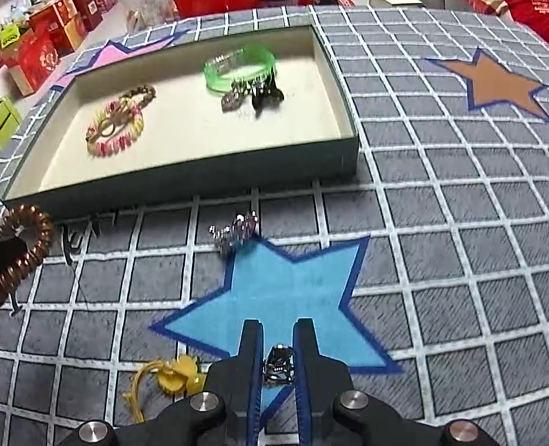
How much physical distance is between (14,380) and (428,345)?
0.263 meters

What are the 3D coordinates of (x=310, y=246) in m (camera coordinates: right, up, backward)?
(0.022, -0.014, -0.222)

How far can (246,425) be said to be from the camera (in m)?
0.070

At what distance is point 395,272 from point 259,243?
8.5 cm

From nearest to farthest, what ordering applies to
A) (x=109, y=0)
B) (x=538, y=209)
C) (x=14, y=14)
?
1. (x=538, y=209)
2. (x=14, y=14)
3. (x=109, y=0)

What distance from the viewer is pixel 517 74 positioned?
0.329 metres

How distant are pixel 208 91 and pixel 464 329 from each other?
0.306m

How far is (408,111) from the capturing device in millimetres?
295

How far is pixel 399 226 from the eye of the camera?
0.729 feet

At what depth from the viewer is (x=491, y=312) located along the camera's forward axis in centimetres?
17.8

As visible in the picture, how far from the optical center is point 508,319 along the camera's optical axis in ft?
0.568

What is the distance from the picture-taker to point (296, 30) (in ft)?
1.171

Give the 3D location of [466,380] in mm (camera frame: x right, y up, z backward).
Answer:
(101, -82, -158)

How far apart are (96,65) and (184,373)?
0.484 meters

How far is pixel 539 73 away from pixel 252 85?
1.176ft

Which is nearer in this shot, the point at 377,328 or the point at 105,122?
the point at 377,328

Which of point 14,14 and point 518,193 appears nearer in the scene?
point 518,193

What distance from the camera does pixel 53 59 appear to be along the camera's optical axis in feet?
6.418

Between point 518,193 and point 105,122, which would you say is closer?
point 518,193

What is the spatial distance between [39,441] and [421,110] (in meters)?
0.388

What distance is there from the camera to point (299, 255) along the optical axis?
21.8cm

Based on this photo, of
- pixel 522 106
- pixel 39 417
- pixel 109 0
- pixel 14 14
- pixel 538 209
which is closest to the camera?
pixel 39 417

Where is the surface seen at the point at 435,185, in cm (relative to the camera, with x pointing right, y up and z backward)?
(11.5, 2.8, -24.0)
